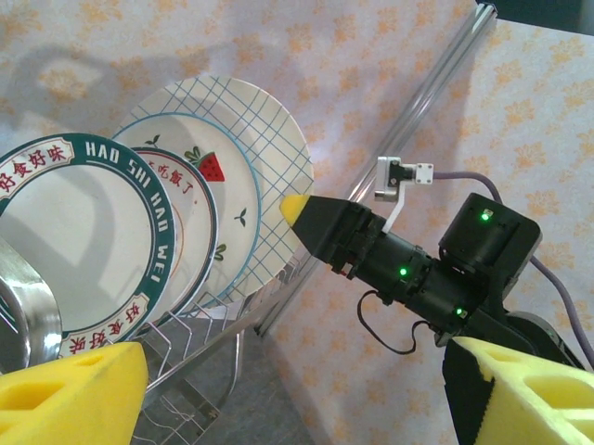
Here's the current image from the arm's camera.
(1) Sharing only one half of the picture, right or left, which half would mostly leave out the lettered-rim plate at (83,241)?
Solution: Right.
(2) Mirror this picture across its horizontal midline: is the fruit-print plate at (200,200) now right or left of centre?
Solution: Left.
